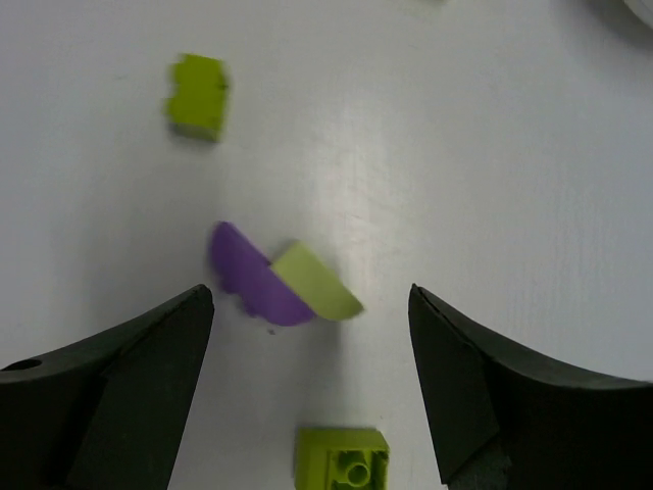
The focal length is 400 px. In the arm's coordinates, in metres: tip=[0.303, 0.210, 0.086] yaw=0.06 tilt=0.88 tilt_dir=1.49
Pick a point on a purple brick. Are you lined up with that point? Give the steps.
Purple brick: pixel (248, 274)
Spot straight below the gripper: (299, 284)
Offset right in the picture ≈ -0.024 m
Offset up in the picture ≈ 0.004 m
Picture right, in the arm's axes = (cos(yaw), sin(yaw)) = (cos(0.06), sin(0.06)) = (0.998, 0.060)
Picture up, in the arm's axes = (-sin(yaw), cos(yaw)) = (-0.060, 0.998)
Move = offset right · picture right + offset up · picture up = -0.024 · (0.998, 0.060) + 0.004 · (-0.060, 0.998) = (-0.024, 0.003) m
Target = tip + move = (0.303, 0.210) + (-0.024, 0.003) = (0.279, 0.213) m
Length of the move = √((-0.024)² + 0.003²) = 0.024 m
Lined up (within 0.02 m)? 0.024 ≥ 0.02, so no
